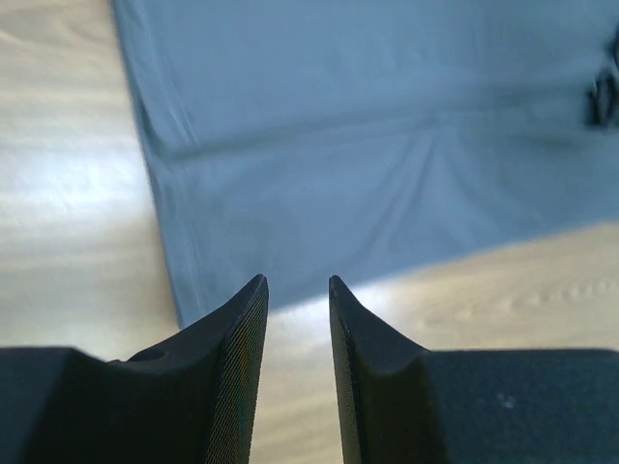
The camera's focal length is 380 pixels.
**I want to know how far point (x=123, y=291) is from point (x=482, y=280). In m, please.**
Straight line: 0.276 m.

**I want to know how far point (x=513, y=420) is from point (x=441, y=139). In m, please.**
Straight line: 0.293 m.

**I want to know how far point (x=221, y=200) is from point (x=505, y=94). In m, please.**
Straight line: 0.251 m.

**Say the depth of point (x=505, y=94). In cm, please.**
The depth is 31.4 cm.

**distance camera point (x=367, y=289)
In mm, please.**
It's 284 mm away.

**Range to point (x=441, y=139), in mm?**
Looks like 295 mm.

